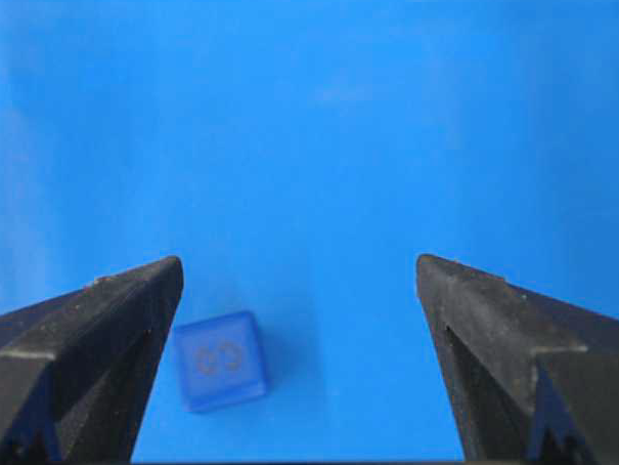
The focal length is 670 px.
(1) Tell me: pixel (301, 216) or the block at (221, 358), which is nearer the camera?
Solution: the block at (221, 358)
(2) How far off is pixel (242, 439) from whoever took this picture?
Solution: approx. 33.0 cm
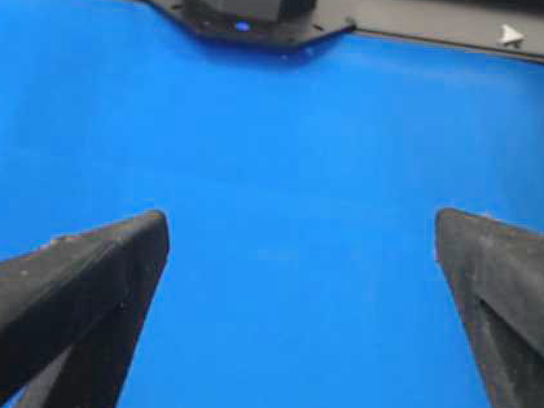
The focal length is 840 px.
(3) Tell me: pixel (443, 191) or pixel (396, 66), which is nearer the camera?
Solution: pixel (443, 191)
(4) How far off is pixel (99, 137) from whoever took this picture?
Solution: approx. 60.9 cm
